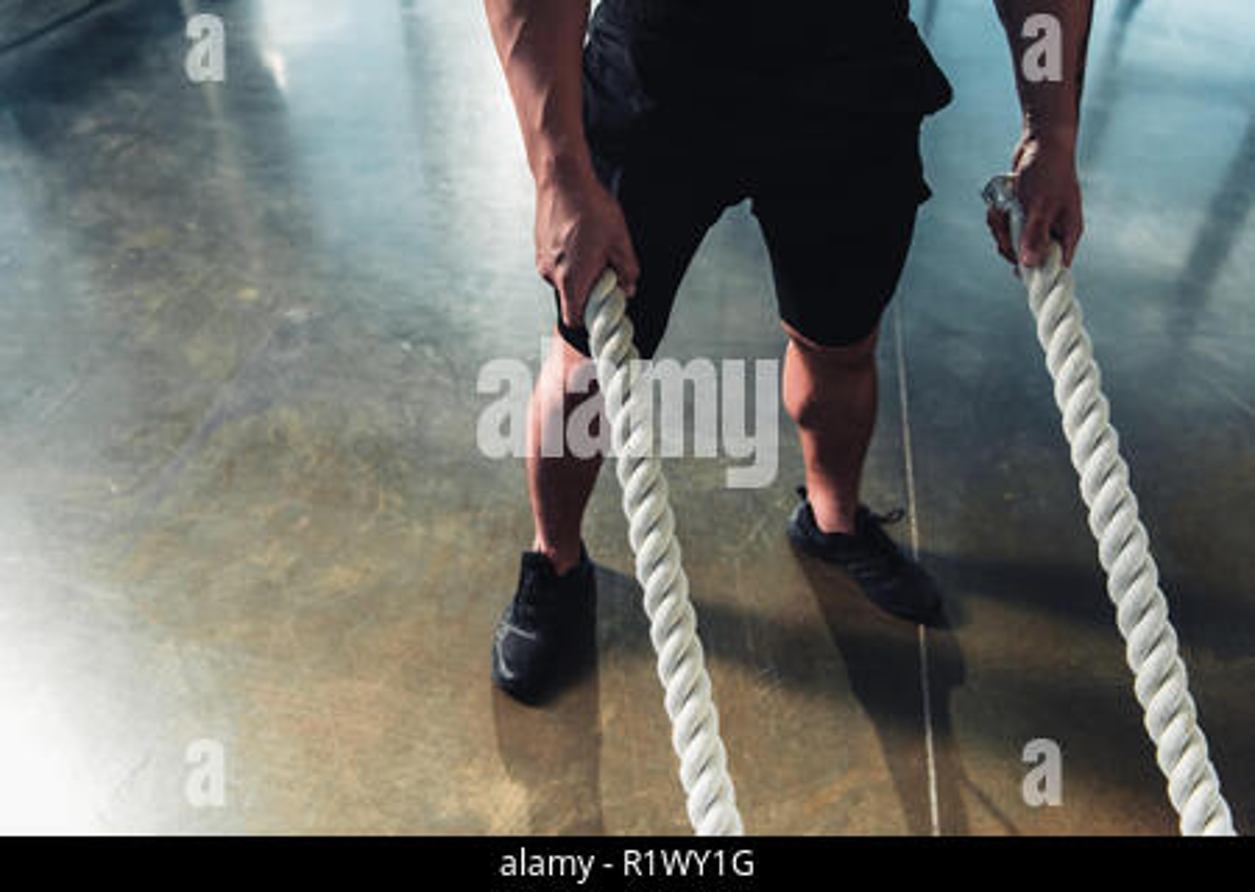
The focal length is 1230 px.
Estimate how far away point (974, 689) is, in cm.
194.9
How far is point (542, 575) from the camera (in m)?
1.98
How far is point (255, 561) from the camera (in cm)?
212.7
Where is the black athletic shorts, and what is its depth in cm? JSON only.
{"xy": [787, 196], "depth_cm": 168.2}
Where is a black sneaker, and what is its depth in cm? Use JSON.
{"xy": [545, 628], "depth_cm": 195.5}
